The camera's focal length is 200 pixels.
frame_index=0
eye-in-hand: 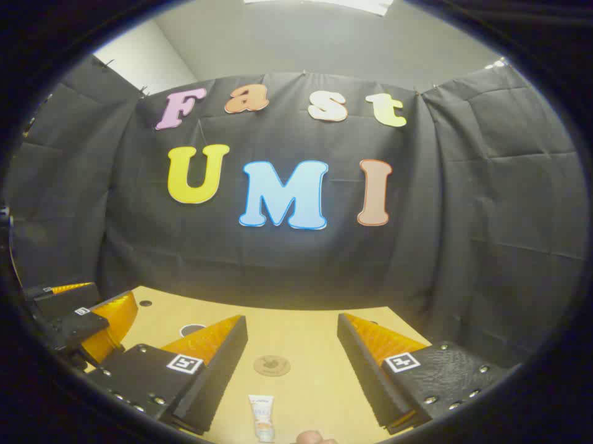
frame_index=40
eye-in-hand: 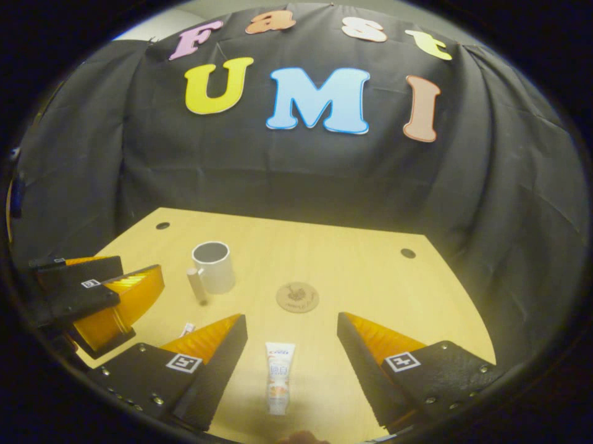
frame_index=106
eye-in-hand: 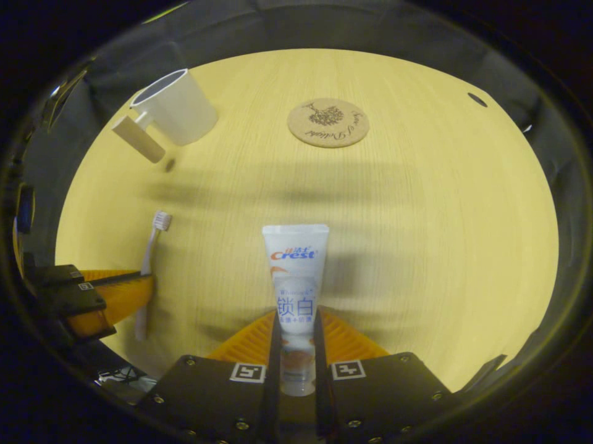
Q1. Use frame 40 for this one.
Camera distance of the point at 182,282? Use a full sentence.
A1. Measured from the camera, the point at 182,282 is 39.9 cm away.

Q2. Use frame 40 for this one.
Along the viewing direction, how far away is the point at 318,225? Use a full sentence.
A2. The estimated depth of the point at 318,225 from the camera is 74.0 cm.

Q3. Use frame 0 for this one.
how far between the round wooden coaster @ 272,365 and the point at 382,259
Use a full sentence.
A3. The Euclidean distance from the round wooden coaster @ 272,365 to the point at 382,259 measures 64.9 cm.

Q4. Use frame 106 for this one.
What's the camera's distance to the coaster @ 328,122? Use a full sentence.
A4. From the lens, the coaster @ 328,122 is about 19.1 cm away.

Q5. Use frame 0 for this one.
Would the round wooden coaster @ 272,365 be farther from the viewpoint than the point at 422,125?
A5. No.

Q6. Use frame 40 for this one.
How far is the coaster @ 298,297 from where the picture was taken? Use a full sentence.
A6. The depth of the coaster @ 298,297 is 39.4 cm.

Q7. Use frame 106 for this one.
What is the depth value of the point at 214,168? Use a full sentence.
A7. From where the picture was taken, the point at 214,168 is about 19.6 cm away.

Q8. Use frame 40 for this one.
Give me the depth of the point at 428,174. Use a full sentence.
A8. From where the picture was taken, the point at 428,174 is about 61.6 cm away.

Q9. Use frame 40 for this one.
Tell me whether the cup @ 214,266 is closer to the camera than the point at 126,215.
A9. Yes.

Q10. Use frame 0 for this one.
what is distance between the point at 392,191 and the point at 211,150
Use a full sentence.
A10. The straight-line distance between the point at 392,191 and the point at 211,150 is 86.4 cm.

